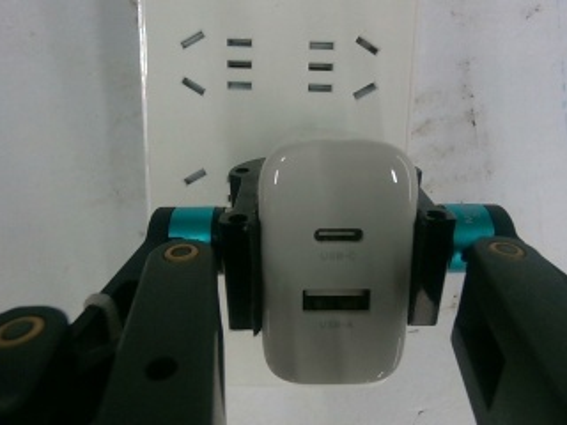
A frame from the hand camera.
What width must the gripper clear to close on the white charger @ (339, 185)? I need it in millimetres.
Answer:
33 mm.
